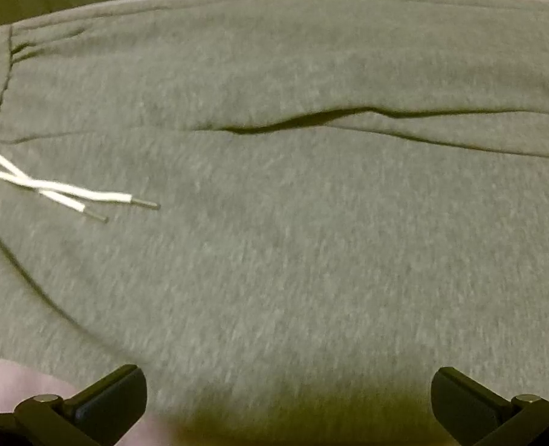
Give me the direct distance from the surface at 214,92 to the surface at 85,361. 229 millimeters
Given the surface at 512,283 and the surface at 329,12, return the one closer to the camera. The surface at 512,283
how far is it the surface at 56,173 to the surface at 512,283 362 millimeters
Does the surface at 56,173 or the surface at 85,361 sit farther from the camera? The surface at 56,173
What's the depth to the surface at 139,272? 300 millimeters
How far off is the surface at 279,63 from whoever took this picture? 363 millimeters
